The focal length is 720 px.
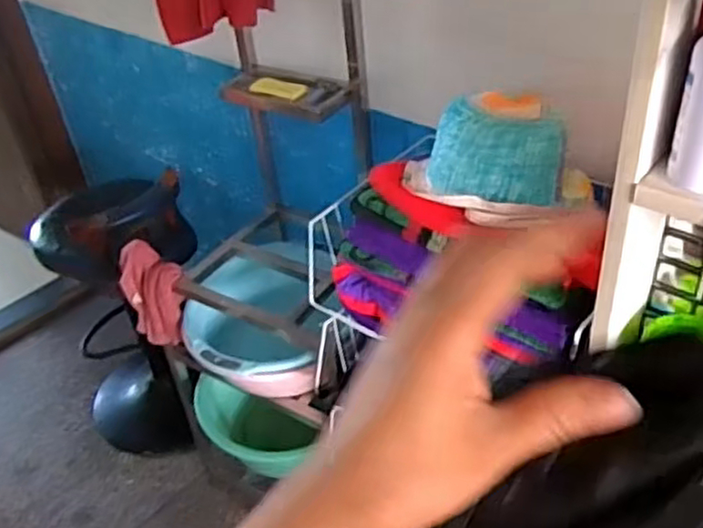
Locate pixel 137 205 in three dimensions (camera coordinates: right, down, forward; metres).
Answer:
(-0.419, -0.115, 1.405)

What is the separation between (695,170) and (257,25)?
781 millimetres

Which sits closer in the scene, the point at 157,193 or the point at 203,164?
the point at 157,193

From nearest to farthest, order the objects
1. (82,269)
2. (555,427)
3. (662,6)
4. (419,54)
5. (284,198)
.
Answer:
(555,427)
(662,6)
(419,54)
(284,198)
(82,269)

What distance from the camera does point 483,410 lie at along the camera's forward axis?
0.819 feet

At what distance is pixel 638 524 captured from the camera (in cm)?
25.7

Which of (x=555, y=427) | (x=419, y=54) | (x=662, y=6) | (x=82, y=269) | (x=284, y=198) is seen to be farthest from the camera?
(x=82, y=269)

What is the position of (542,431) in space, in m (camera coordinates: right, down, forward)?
(0.066, 0.058, 0.248)

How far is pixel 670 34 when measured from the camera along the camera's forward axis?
21.18 inches

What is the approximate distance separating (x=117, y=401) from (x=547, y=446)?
1.876 metres

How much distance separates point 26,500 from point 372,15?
55.65 inches

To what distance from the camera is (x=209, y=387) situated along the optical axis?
1.399 meters

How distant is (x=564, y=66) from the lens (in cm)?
119.5

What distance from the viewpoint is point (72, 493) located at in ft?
5.611

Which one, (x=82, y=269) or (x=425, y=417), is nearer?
(x=425, y=417)

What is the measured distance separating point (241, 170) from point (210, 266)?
433mm

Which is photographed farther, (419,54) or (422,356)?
(419,54)

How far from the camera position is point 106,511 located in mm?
1676

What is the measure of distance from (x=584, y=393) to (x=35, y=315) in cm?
224.6

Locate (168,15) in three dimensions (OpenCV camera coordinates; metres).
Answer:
(-0.308, -0.420, 1.207)

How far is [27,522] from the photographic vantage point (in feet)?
5.417

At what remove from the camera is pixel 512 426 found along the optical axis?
0.817 ft

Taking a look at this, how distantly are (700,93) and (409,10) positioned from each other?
61.8 cm
